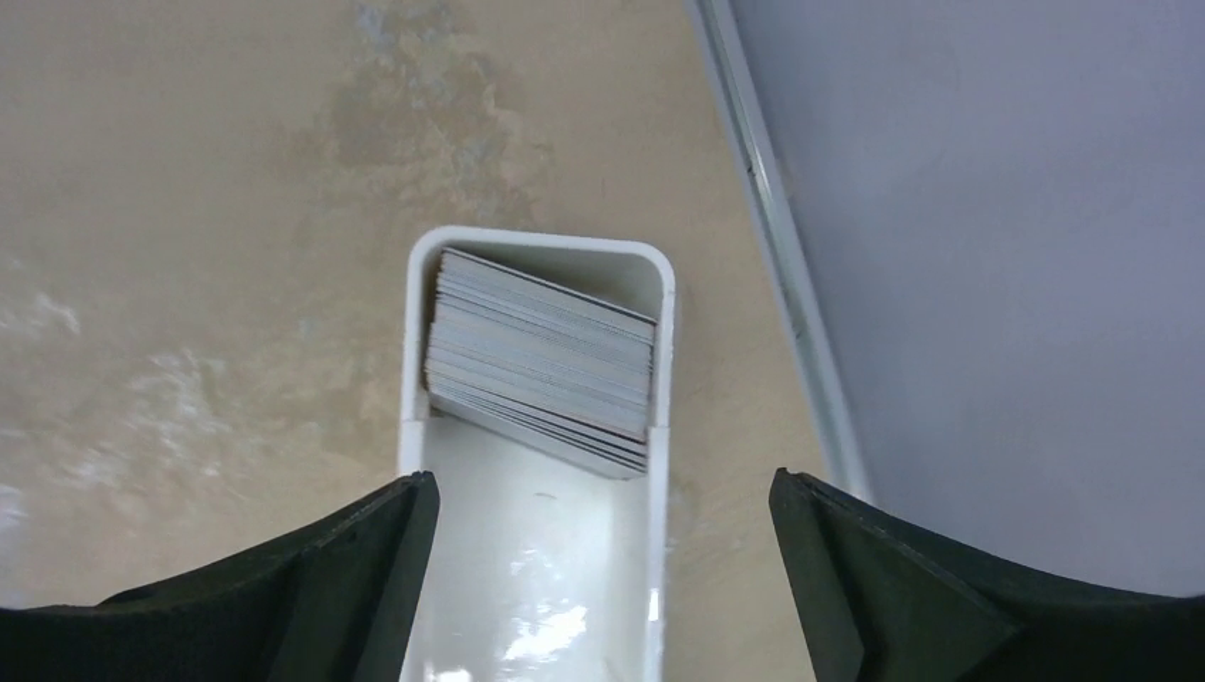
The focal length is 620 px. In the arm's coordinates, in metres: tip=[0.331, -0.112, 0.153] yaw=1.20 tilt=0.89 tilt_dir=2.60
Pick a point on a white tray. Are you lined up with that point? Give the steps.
White tray: at (542, 607)
Going straight down, the gripper lands at: (544, 469)
Gap right in the picture ≈ 0.000 m
Gap up in the picture ≈ -0.061 m
Picture right, in the arm's axes = (cos(yaw), sin(yaw)) = (cos(1.20), sin(1.20)) = (0.362, 0.932)
Picture up, in the arm's axes = (-sin(yaw), cos(yaw)) = (-0.932, 0.362)
Move = gap right × picture right + gap up × picture up = 0.000 × (0.362, 0.932) + (-0.061) × (-0.932, 0.362) = (0.057, -0.022) m
Goal = tip + move = (0.331, -0.112) + (0.057, -0.022) = (0.388, -0.134) m
Distance to move = √(0.057² + (-0.022)²) = 0.061 m
Lined up (within 0.02 m)? 0.061 ≥ 0.02, so no
